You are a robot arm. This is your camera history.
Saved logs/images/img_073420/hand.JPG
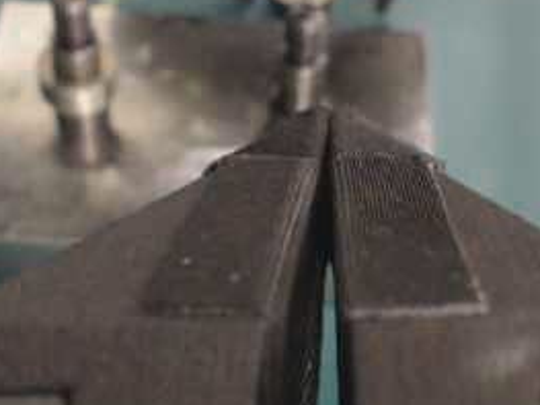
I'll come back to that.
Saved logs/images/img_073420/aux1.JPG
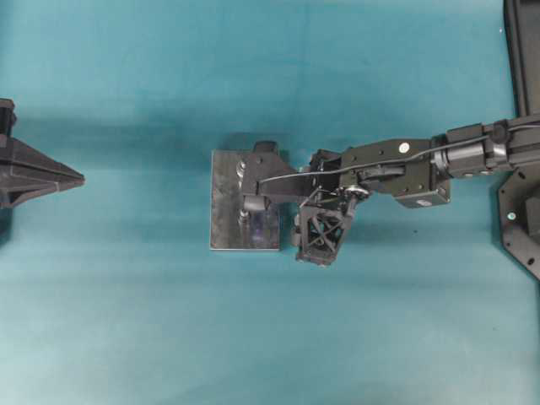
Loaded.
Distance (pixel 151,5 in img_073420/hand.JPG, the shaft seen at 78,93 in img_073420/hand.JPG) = 0.09 m
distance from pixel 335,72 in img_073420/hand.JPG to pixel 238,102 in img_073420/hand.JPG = 0.03 m
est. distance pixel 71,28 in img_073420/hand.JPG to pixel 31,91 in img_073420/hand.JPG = 0.05 m
